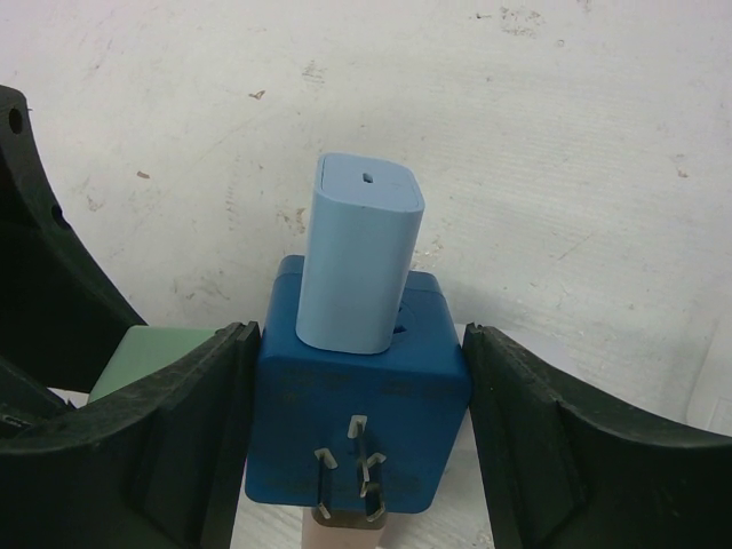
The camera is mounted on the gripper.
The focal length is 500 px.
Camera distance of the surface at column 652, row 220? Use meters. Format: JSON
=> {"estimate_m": 0.209}
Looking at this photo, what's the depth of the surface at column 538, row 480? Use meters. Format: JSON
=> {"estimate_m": 0.085}
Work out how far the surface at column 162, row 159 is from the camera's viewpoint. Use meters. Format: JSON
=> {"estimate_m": 0.323}
